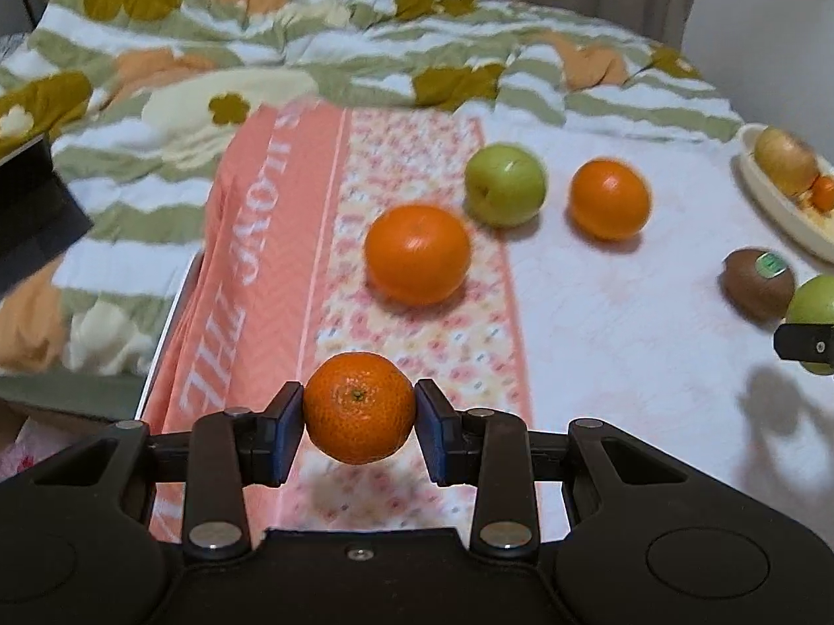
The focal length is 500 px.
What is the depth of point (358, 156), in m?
0.359
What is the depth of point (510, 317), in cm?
26.5
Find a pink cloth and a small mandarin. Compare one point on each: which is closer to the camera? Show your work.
Pink cloth: pixel (255, 245), depth ≈ 29.6 cm
Small mandarin: pixel (358, 406), depth ≈ 12.8 cm
Comparison: 12.8 < 29.6
Closer: small mandarin
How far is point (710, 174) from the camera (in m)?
0.371
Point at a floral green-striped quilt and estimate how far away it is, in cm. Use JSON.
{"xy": [163, 40], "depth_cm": 83.8}
